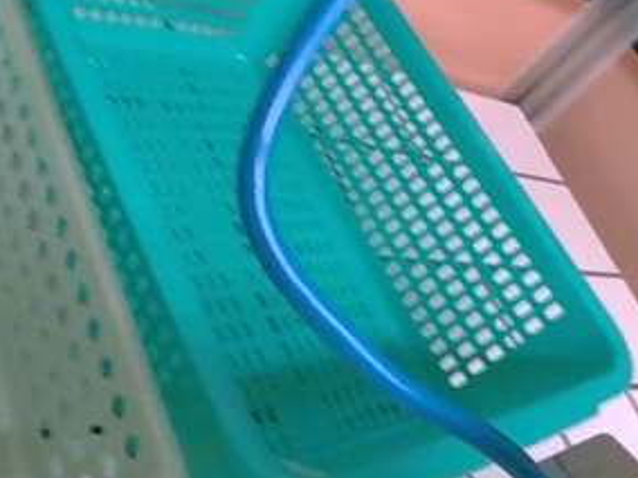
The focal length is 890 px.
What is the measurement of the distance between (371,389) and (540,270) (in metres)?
0.111

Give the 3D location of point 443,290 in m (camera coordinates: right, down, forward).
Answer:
(0.072, 0.029, 0.515)

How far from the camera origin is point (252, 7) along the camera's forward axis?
0.582 metres

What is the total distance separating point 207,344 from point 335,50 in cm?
31.5

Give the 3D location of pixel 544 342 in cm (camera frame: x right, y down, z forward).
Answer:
(12.0, 5.4, 47.7)

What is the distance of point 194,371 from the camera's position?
29.1cm

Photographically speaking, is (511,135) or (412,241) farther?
(511,135)

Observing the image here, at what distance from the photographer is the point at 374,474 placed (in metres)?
0.306

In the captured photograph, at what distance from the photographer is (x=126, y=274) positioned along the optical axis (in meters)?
0.321

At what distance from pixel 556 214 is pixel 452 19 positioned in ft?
0.632

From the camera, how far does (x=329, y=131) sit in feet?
1.867

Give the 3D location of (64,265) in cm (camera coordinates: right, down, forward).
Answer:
(-9.4, 0.9, 33.6)

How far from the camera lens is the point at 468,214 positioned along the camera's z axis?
508mm

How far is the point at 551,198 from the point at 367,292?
297mm

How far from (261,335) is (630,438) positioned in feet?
0.962

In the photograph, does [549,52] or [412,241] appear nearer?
[412,241]

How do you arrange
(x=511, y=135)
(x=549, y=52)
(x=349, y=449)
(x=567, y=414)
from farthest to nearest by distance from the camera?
(x=549, y=52), (x=511, y=135), (x=349, y=449), (x=567, y=414)

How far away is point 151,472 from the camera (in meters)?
0.293

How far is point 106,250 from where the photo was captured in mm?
326

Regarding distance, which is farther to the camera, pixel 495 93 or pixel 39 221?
pixel 495 93

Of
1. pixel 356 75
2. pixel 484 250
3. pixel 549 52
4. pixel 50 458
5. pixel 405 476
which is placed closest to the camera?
pixel 405 476

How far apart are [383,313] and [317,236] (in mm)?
59

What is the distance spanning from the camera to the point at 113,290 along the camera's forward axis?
317 mm
